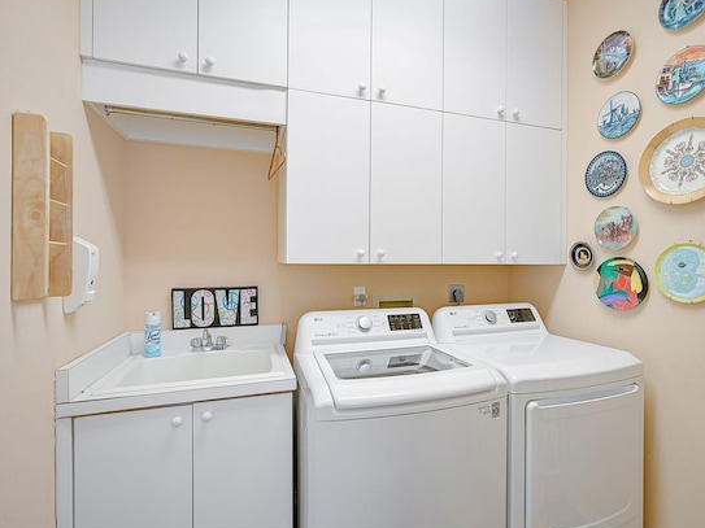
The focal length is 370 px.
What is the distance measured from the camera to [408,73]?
1.71 meters

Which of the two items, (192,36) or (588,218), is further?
(588,218)

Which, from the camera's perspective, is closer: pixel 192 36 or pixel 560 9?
pixel 192 36

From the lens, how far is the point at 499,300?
93.5 inches

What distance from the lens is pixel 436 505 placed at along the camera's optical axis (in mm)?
1257

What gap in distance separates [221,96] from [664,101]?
183cm

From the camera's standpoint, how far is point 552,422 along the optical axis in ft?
4.33

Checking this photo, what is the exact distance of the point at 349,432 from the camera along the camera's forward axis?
47.0 inches

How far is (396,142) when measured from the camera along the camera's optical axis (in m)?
1.70

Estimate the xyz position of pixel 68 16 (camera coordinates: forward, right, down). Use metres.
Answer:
(1.27, -0.93, -0.82)

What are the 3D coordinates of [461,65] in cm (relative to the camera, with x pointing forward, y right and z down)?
(177, 53, -97)

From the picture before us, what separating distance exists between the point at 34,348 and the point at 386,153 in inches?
55.2

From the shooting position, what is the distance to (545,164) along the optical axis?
75.4 inches

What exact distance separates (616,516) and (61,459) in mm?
1994

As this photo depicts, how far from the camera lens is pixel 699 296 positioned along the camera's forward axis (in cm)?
136

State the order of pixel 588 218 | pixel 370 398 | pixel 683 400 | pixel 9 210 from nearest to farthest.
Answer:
pixel 9 210
pixel 370 398
pixel 683 400
pixel 588 218

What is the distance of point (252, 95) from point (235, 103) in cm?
8

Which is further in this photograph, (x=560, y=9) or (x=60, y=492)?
(x=560, y=9)

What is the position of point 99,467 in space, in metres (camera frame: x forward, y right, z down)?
(1.25, -0.81, 0.66)

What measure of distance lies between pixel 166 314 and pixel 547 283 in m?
2.05

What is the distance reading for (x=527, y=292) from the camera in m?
2.24

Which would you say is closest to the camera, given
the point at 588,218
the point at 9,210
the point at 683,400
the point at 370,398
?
the point at 9,210

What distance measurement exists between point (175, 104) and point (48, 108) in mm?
422
